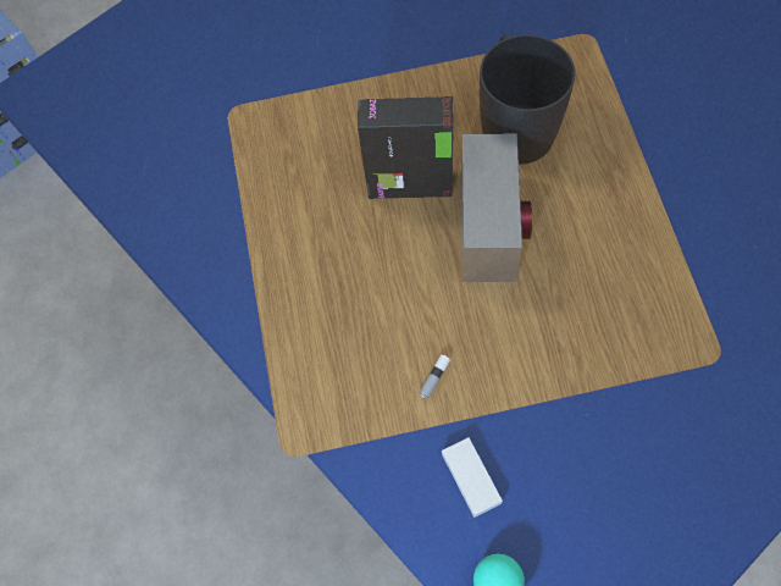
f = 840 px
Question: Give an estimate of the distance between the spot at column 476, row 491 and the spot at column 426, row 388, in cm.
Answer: ~11 cm

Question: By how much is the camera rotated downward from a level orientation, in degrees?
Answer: ~66 degrees

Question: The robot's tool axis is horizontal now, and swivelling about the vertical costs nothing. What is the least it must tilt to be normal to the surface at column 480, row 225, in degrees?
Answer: ~90 degrees

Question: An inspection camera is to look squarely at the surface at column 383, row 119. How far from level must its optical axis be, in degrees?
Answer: ~90 degrees

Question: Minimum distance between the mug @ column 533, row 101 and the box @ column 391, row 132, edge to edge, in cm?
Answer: ~4 cm

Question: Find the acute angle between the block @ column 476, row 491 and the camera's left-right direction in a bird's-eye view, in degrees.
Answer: ~65 degrees

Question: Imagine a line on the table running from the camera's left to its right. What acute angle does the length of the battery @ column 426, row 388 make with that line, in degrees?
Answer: ~60 degrees

